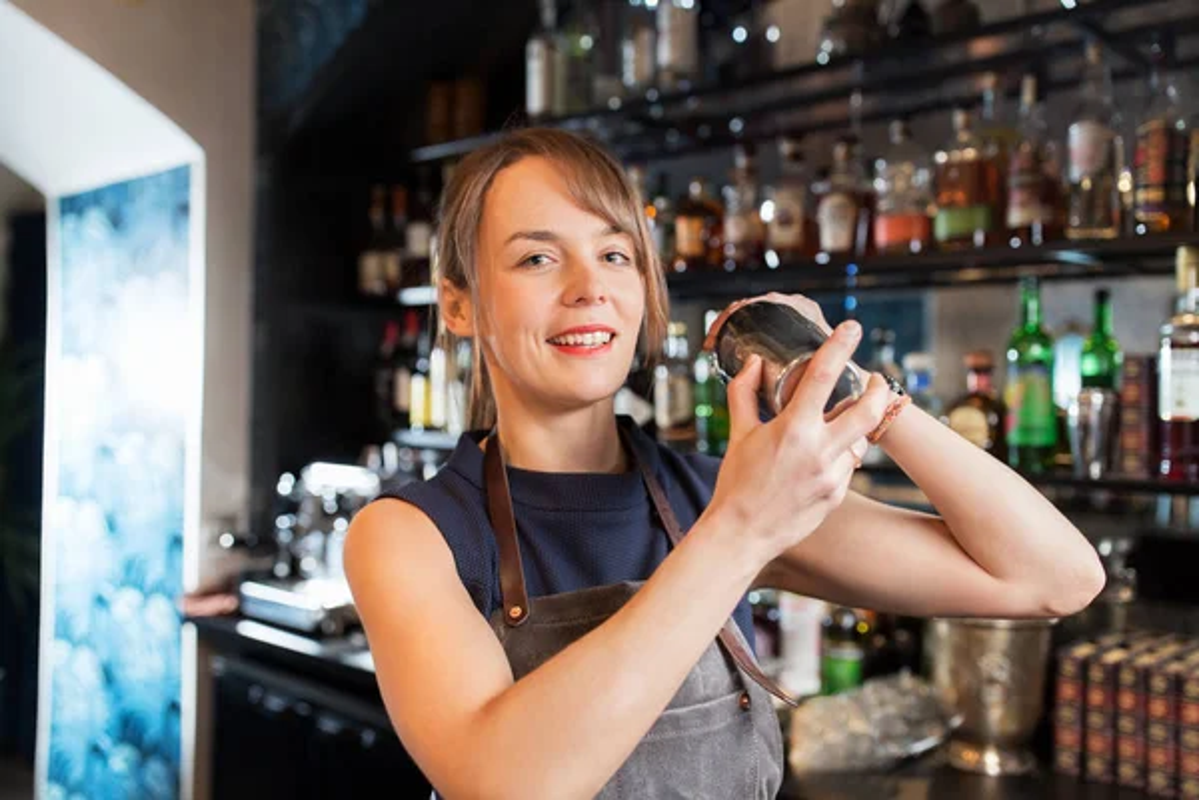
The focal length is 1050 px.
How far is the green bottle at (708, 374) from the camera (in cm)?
242.8
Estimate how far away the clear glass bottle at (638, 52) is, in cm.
255.1
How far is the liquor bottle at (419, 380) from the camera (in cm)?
302.8
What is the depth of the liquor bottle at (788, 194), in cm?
224.8
